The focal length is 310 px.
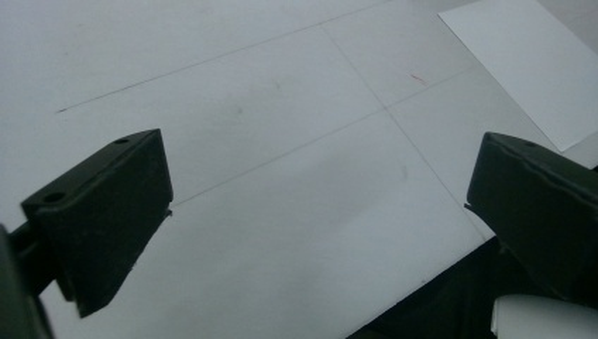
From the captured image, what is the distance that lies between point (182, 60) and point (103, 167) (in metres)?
0.173

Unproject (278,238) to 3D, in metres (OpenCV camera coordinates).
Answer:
(-0.012, 0.038, 0.173)

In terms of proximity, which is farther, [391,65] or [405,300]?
[391,65]

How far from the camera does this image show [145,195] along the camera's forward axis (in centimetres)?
7.9

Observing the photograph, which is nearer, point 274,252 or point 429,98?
point 274,252

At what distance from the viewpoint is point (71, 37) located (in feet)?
0.703

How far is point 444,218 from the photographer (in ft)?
0.618

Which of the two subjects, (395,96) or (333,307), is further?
(395,96)

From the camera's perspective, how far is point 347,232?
0.178 metres

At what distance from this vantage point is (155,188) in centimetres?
8.4

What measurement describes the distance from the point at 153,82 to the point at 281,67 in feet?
0.292

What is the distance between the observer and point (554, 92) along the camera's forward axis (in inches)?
9.49

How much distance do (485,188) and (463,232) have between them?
0.117 metres

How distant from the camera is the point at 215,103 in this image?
20.4cm

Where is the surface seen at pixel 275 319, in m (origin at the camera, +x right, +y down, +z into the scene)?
(-0.012, 0.076, 0.155)

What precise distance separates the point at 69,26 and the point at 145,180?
21.5 cm

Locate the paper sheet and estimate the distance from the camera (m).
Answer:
(529, 64), 0.251 m

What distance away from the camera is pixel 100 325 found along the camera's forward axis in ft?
0.478
